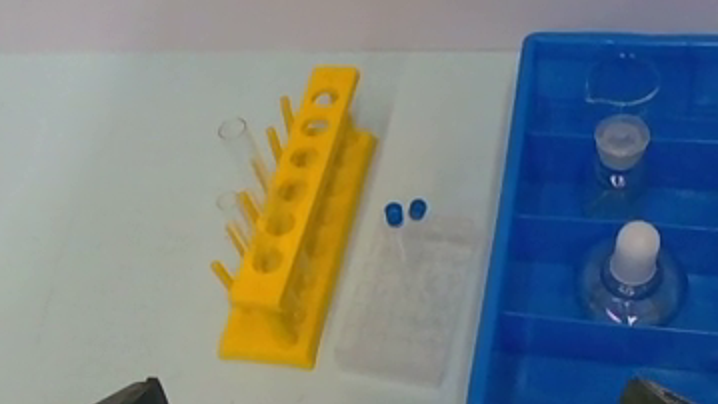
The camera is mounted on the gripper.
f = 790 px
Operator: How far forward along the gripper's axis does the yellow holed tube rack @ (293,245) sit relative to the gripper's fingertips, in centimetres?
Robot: Roughly 30.2 cm
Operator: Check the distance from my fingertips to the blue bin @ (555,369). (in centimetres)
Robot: Roughly 43.5 cm
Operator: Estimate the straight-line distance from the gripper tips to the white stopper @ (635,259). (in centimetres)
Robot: Roughly 38.7 cm
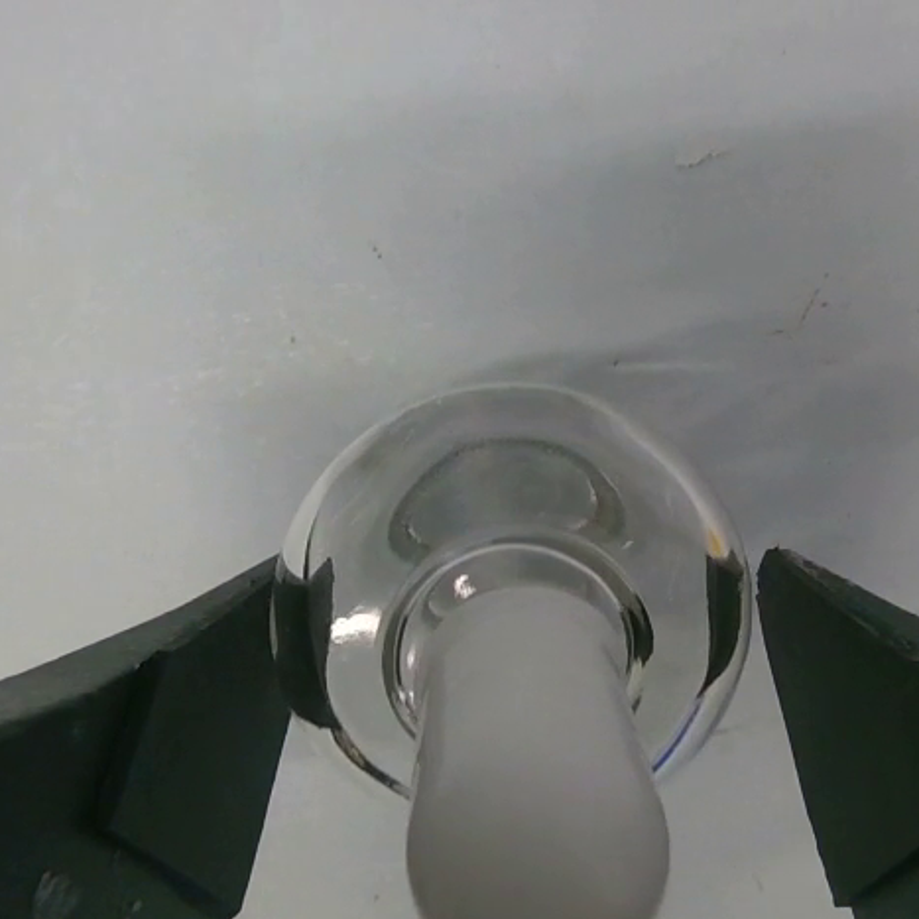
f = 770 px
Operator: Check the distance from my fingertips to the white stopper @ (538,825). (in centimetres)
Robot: Roughly 7.7 cm
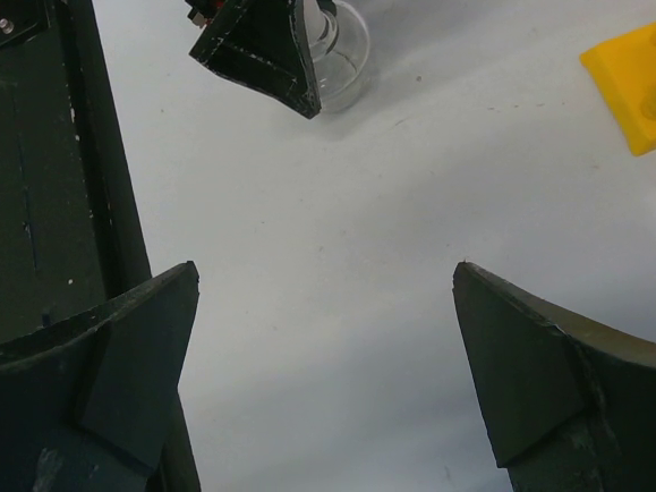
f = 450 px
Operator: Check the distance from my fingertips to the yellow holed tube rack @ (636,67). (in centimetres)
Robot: Roughly 26.1 cm
